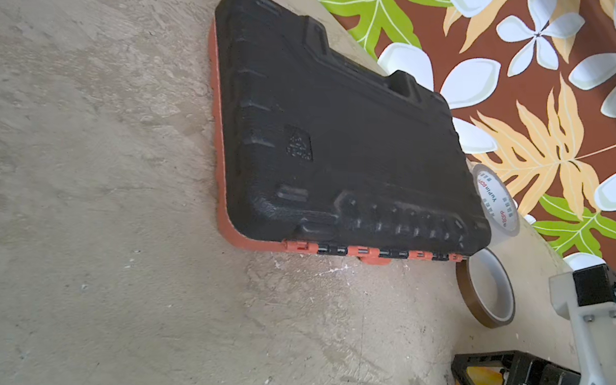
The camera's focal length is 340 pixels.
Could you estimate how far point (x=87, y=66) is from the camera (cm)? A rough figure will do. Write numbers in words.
twenty-five centimetres
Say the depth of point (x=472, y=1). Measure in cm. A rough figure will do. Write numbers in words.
forty-three centimetres
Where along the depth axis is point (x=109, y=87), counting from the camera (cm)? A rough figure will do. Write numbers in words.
twenty-five centimetres
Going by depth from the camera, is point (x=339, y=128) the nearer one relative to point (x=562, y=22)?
yep
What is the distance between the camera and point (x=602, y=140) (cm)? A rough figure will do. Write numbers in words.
forty-six centimetres
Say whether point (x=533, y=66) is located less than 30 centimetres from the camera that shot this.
nope
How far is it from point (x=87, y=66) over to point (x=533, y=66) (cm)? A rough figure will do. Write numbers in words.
forty-nine centimetres
